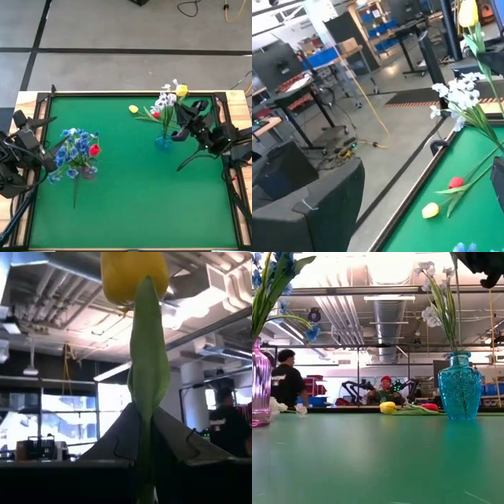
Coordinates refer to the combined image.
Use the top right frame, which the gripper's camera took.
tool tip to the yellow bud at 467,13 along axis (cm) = 33.7
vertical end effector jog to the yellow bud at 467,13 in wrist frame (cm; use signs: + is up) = 10.8
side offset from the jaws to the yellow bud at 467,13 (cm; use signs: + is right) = 8.8
